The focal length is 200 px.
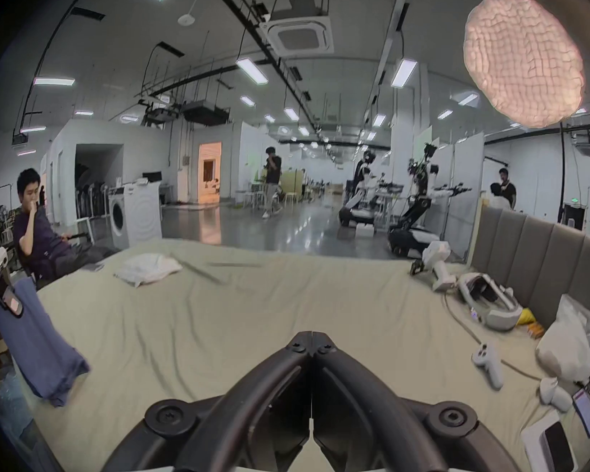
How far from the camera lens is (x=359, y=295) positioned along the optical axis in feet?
2.04

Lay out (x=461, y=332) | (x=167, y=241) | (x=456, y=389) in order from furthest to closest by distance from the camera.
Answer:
1. (x=167, y=241)
2. (x=461, y=332)
3. (x=456, y=389)

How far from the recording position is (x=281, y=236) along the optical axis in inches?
126.91

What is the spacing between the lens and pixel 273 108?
6624 millimetres

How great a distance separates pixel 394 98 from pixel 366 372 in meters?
6.84

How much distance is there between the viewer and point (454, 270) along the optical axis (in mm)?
790

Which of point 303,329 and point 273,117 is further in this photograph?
point 273,117

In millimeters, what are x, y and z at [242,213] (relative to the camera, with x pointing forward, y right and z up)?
(5019, -1330, 570)

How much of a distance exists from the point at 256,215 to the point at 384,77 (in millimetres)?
5441

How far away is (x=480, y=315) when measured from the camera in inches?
16.32

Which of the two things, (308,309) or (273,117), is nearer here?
(308,309)

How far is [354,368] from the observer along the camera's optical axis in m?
0.07

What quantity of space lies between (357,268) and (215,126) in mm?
7578

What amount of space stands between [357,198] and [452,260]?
215.3cm

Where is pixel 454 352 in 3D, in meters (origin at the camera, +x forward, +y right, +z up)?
(0.332, 0.376, -0.278)

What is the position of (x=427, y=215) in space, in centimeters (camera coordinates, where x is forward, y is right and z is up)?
(356.6, 267.8, 43.7)

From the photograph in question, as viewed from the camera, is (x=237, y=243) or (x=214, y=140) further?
(x=214, y=140)

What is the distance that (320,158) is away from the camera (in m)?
6.69

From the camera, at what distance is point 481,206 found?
2.477 feet

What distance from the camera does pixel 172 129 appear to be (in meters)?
5.91

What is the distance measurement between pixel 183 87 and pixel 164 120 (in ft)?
4.22

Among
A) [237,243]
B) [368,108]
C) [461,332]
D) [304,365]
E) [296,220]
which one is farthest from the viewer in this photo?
[368,108]

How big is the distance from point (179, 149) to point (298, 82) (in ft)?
15.08
